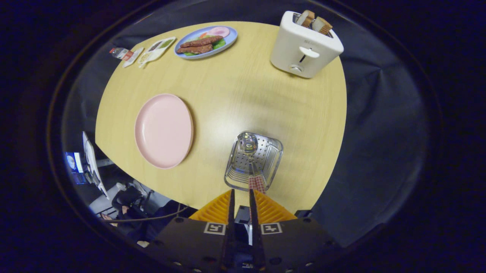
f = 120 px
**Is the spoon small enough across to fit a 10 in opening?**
Yep

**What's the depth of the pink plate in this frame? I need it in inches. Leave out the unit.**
10.9

